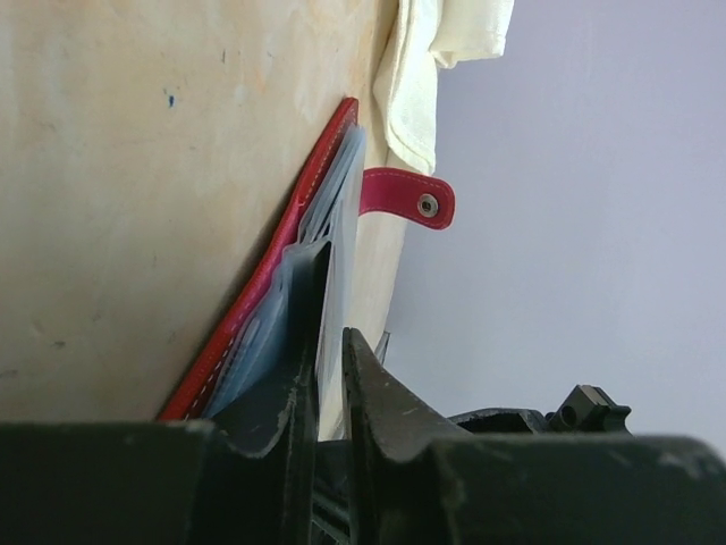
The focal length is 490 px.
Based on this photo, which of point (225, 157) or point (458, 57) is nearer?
point (225, 157)

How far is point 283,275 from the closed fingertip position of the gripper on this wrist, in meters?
0.037

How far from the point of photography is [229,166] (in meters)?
0.091

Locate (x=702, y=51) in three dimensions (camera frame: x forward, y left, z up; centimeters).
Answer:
(56.1, -37.2, 24.2)

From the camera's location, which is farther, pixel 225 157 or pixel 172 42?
pixel 225 157

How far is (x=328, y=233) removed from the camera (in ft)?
0.460

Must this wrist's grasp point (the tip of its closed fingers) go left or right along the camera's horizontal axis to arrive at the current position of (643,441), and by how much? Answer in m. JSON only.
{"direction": "right", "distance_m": 0.030}

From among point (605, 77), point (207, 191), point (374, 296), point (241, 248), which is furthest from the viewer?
point (605, 77)

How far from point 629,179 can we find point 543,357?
23.7 cm

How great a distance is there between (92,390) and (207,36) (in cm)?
5.4

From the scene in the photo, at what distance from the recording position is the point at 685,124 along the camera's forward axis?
57.5 centimetres

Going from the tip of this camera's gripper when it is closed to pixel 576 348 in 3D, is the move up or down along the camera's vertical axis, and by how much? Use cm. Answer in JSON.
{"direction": "down", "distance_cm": 7.6}

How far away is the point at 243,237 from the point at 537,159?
56.8 centimetres

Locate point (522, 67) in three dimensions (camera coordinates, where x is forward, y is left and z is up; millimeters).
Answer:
(591, -187, 242)

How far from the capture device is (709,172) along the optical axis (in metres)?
0.579

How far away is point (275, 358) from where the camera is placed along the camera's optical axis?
11.0cm

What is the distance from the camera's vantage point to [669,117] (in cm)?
57.6

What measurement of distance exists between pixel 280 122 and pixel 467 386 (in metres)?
0.613

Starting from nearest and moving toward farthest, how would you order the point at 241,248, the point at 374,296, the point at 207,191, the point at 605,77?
the point at 207,191 → the point at 241,248 → the point at 374,296 → the point at 605,77

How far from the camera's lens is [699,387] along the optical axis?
61.8 centimetres

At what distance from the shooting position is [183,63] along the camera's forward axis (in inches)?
2.69

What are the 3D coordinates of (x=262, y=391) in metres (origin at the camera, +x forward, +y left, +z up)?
(0.092, 0.019, -0.023)

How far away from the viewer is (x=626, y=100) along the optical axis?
22.84 inches

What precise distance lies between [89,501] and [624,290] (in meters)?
0.674

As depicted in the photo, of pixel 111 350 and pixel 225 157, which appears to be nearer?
pixel 111 350

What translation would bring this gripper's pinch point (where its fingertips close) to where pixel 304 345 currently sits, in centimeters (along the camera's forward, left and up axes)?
(-2.4, 0.4, 0.1)
